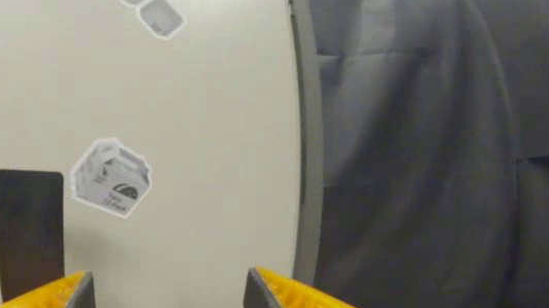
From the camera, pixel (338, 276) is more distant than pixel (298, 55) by 486 mm.
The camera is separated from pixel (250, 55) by 277 mm.
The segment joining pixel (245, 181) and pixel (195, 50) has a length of 131 mm.
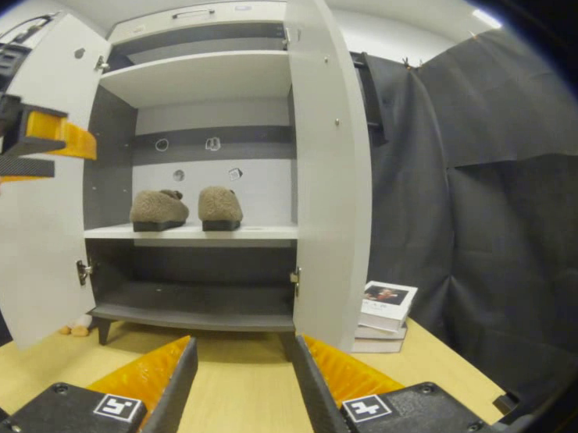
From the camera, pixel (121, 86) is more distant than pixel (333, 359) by 356 mm.
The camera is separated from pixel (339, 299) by 234 mm.
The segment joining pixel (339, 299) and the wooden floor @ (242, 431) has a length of 308 mm.
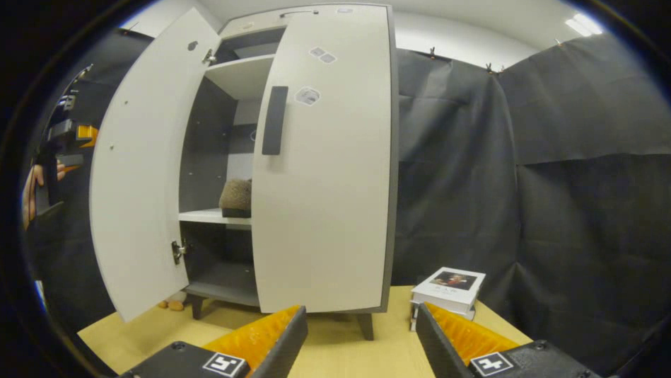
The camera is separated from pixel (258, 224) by 395 mm.
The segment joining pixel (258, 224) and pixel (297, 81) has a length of 323 mm.
